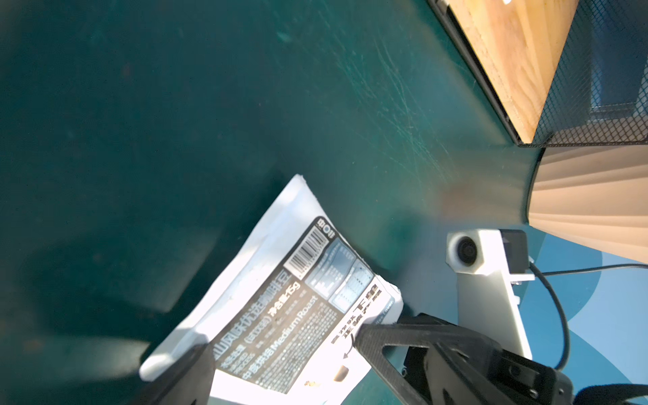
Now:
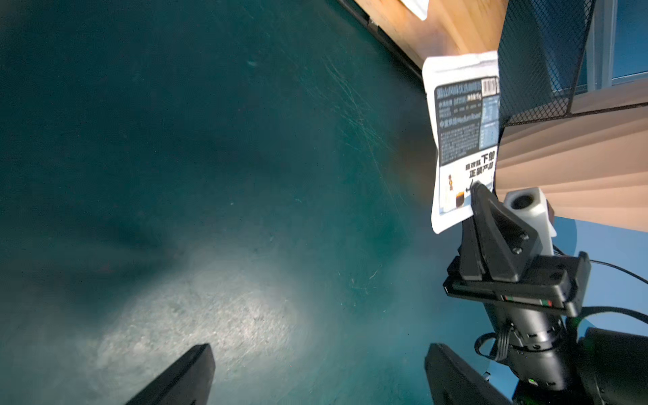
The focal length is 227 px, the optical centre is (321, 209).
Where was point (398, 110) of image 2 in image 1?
[450, 118]
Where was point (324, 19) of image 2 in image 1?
out of view
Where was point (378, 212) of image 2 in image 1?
[414, 242]
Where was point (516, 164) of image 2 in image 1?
[557, 188]
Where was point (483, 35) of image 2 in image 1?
[551, 36]
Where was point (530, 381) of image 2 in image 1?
out of view
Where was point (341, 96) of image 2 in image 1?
[392, 95]
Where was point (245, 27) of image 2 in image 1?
out of view
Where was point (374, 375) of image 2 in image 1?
out of view
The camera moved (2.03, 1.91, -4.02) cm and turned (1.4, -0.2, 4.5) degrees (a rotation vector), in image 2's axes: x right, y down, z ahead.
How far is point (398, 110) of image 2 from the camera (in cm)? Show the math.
Match in image 1: (450, 118)
Lens distortion: small
Corrected for the turn = (450, 118) rotated by (-1.4, 0.2, -4.5) degrees = (442, 114)
Disparity in x = 442 - 398 = 44 px
Pixels from centre = 442 - 321 = 121 px
Depth = (focal length * move right - pixels from centre * move ahead) / disparity = (227 * 2.03 - 121 * (-4.02)) / 44 = (460.81 - (-486.42)) / 44 = 947.23 / 44 = 21.5 cm
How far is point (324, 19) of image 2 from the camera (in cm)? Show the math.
Match in image 1: out of view, so can't triangulate
Estimated depth ~ 14.9 cm
